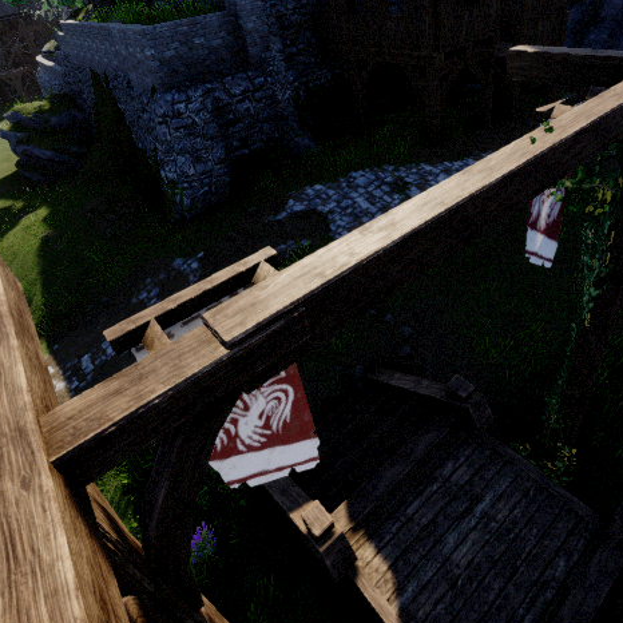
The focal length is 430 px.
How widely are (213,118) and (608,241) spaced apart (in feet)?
43.3

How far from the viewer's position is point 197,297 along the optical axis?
2.29m

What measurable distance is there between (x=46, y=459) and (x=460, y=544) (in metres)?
5.96

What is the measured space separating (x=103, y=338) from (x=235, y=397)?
1258 cm

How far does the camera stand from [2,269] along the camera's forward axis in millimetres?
2706

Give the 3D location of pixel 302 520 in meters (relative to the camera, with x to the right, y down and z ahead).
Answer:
(-0.07, 2.79, 6.19)

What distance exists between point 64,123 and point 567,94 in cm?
2844

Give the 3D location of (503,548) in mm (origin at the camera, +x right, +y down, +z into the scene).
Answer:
(2591, 3134, 5856)

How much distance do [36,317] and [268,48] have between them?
40.8ft

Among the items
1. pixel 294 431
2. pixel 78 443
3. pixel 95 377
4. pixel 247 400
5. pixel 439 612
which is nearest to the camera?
pixel 78 443

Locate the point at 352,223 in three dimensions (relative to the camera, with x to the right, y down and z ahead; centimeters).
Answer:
(119, -252, 1187)

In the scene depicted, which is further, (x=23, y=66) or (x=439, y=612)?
(x=23, y=66)

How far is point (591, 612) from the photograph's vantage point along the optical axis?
5065mm

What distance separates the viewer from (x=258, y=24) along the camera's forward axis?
1455 cm

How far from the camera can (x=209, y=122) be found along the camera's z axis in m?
14.4

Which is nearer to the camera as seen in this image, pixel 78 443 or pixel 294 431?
pixel 78 443

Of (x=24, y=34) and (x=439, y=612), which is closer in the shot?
(x=439, y=612)

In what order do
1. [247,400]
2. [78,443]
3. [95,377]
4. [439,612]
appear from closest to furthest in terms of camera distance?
[78,443] < [247,400] < [439,612] < [95,377]

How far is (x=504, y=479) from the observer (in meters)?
6.48

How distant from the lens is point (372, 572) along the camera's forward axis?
6025mm

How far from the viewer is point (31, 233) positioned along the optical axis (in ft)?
64.3

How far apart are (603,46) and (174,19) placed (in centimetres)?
2603

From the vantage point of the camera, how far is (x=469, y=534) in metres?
6.08
